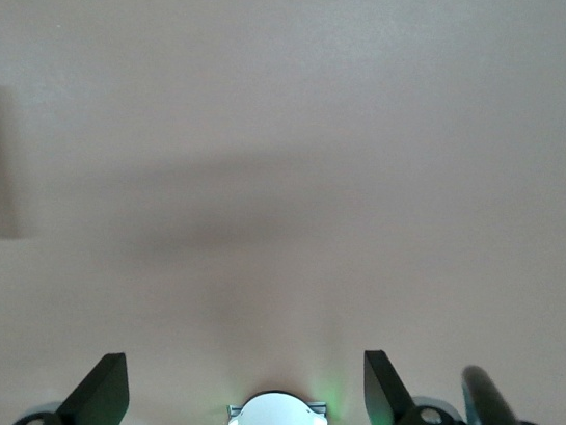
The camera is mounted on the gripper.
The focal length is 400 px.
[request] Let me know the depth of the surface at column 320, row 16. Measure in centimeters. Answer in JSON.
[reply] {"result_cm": 55}
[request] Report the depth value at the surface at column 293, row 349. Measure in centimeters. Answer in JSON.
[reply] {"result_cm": 71}
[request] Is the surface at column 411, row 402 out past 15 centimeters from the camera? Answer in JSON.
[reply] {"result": false}
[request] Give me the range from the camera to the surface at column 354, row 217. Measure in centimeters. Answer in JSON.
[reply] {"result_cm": 63}
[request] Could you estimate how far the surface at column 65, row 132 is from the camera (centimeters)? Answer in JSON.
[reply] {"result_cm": 62}
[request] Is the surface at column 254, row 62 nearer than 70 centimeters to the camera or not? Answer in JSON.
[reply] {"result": true}
